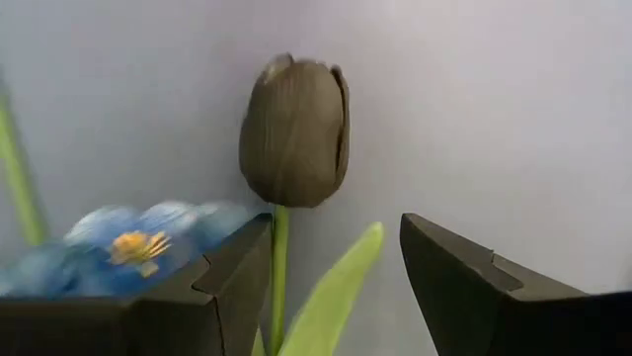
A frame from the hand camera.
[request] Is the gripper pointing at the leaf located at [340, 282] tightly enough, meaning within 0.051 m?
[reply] Yep.
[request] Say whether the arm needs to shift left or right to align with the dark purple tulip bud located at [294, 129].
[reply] left
